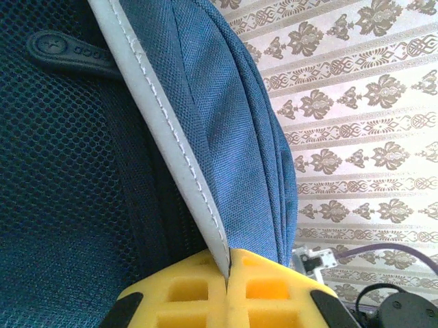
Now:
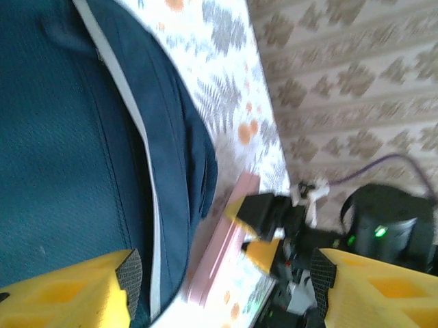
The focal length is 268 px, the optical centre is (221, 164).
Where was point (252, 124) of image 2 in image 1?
hidden
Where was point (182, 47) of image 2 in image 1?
hidden
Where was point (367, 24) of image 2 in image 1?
[325, 56]
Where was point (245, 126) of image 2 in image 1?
hidden
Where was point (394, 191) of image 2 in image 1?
moved
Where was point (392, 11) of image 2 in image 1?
[344, 47]
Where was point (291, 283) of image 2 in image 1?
hidden
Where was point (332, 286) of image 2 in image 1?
on the gripper
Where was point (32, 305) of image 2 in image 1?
on the gripper
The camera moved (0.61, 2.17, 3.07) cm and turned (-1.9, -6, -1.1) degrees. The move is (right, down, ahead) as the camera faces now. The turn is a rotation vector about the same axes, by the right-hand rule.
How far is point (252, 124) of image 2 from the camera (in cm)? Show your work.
In image 1: hidden, so can't triangulate
Depth ≈ 51.2 cm
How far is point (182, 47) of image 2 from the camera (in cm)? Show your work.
In image 1: hidden, so can't triangulate
Depth ≈ 36.6 cm
